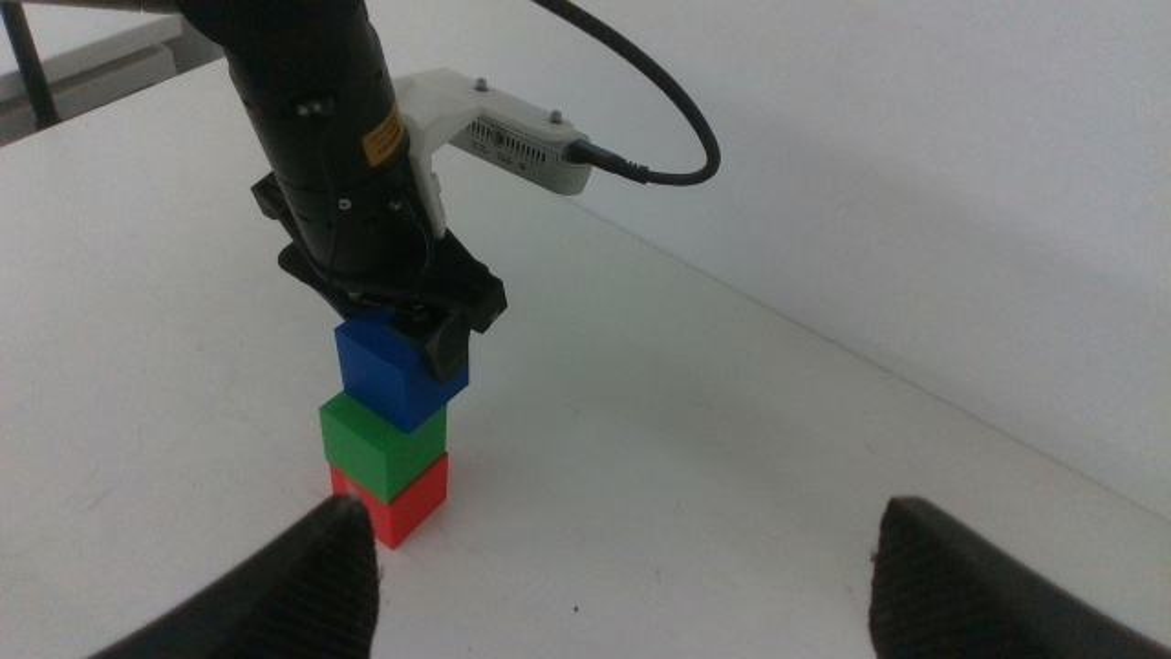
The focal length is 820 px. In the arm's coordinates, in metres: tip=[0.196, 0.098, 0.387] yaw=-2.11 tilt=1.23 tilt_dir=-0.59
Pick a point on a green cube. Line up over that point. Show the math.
Green cube: at (385, 456)
Going straight down, the gripper lands: below the picture
Gap right in the picture: about -0.076 m
Gap up in the picture: about 0.231 m
Picture right, in the arm's axes = (cos(yaw), sin(yaw)) = (cos(-2.11), sin(-2.11)) = (-0.513, -0.858)
Picture up, in the arm's axes = (-sin(yaw), cos(yaw)) = (0.858, -0.513)
Move = gap right * picture right + gap up * picture up = -0.076 * (-0.513, -0.858) + 0.231 * (0.858, -0.513) = (0.237, -0.053) m
Target = tip + move = (0.196, 0.098) + (0.237, -0.053) = (0.433, 0.045) m
Distance to move = sqrt(0.237^2 + (-0.053)^2) = 0.243 m
Already lined up (within 0.02 m)? 0.243 >= 0.02, so no
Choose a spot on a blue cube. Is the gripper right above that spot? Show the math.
Blue cube: at (388, 381)
Going straight down, the gripper lands: below the picture
Gap right in the picture: about -0.077 m
Gap up in the picture: about 0.244 m
Picture right, in the arm's axes = (cos(yaw), sin(yaw)) = (cos(-2.11), sin(-2.11)) = (-0.513, -0.858)
Picture up, in the arm's axes = (-sin(yaw), cos(yaw)) = (0.858, -0.513)
Move = gap right * picture right + gap up * picture up = -0.077 * (-0.513, -0.858) + 0.244 * (0.858, -0.513) = (0.249, -0.059) m
Target = tip + move = (0.196, 0.098) + (0.249, -0.059) = (0.445, 0.039) m
Distance to move = sqrt(0.249^2 + (-0.059)^2) = 0.256 m
Lined up (within 0.02 m)? 0.256 >= 0.02, so no
